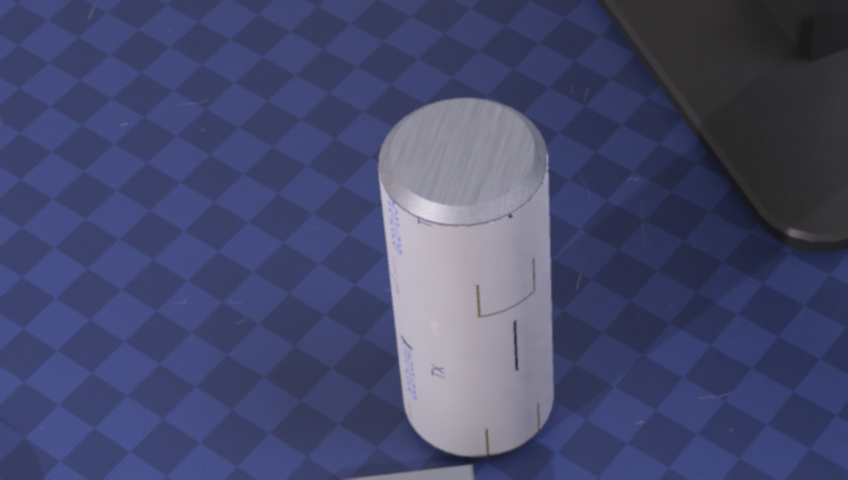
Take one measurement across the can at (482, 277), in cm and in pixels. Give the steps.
Actual span ≈ 5.2 cm
Opposite edges: (391, 280), (550, 275)
Span in pixels = √((550 − 391)² + (280 − 275)²) = 159 px
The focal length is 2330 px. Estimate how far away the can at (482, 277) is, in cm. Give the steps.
Depth = focal length × actual span / span in pixels = 2330 × 5.2 / 159 = 76.2 cm
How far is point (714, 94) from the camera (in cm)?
90.3
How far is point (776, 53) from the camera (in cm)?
91.5
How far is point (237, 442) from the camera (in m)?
0.82
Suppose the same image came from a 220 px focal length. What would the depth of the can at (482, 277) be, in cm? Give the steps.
Depth = focal length × actual span / span in pixels = 220 × 5.2 / 159 = 7.2 cm
